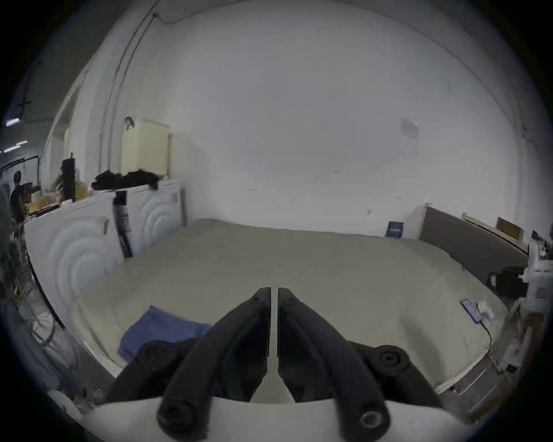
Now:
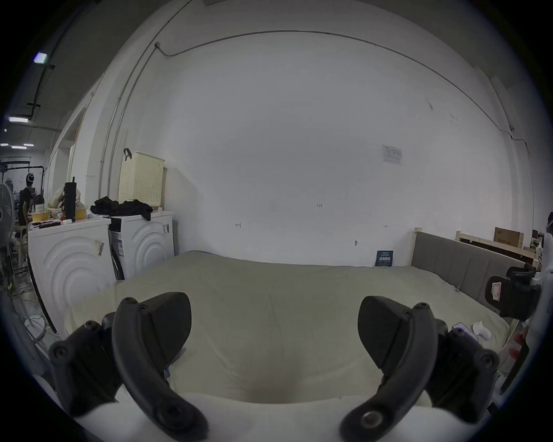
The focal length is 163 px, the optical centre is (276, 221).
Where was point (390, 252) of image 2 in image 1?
[401, 224]
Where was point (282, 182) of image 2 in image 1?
[297, 146]
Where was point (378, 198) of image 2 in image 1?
[393, 169]
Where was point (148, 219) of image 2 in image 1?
[154, 189]
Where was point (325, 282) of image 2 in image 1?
[342, 249]
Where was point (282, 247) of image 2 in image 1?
[296, 214]
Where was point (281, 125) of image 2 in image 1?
[296, 89]
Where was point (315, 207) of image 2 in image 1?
[331, 173]
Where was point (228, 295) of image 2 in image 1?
[249, 263]
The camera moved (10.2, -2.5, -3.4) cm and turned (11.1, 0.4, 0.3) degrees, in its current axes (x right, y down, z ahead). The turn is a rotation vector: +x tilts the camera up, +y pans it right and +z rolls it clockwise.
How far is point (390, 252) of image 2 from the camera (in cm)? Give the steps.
Match in image 1: (401, 224)
Lens distortion: too large to triangulate
Estimated depth ≈ 120.6 cm
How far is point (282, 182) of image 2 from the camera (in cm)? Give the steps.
Match in image 1: (297, 146)
Lens distortion: too large to triangulate
Estimated depth ≈ 125.4 cm
